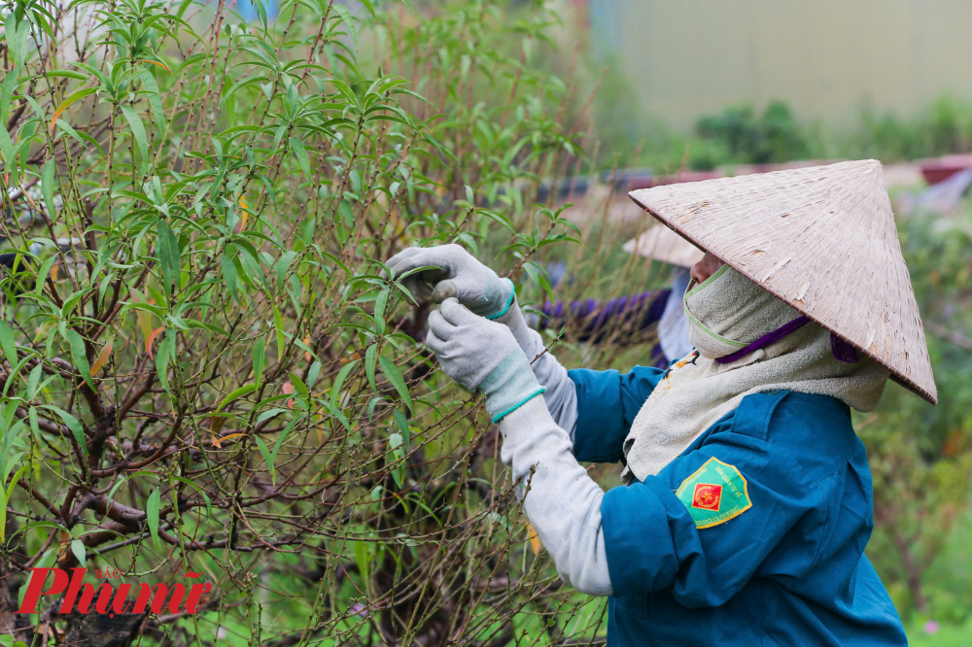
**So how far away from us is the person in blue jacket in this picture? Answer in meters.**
1.44

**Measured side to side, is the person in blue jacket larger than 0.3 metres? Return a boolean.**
true

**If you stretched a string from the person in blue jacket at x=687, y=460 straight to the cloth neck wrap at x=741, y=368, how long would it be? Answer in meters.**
0.14

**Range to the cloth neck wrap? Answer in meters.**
1.51

